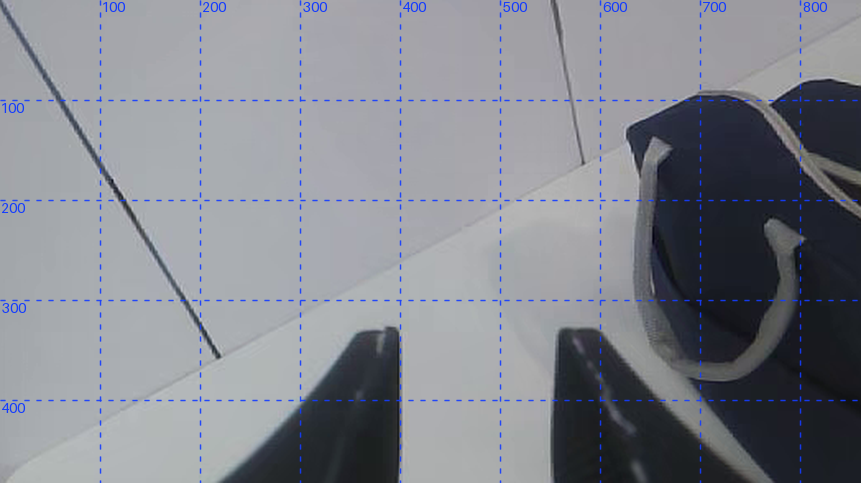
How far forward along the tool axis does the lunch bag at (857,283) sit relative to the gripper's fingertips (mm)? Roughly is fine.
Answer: 216 mm
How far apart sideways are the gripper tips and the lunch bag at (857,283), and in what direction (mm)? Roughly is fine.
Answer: 169 mm right
